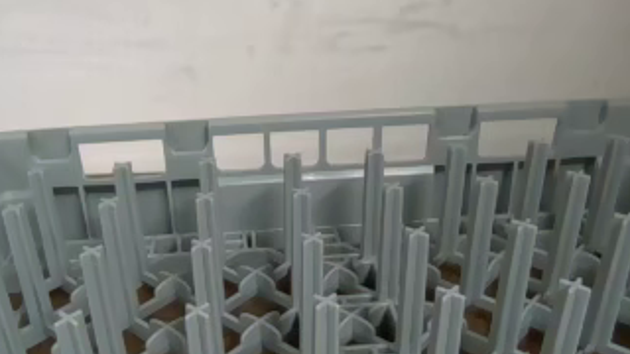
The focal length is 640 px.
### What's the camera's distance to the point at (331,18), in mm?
587 millimetres

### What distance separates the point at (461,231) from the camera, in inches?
19.4 inches

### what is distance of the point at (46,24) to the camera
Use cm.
56.8 centimetres

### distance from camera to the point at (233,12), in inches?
22.8 inches

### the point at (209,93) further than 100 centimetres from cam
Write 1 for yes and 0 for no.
0

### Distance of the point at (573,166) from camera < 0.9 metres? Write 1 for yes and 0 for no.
1

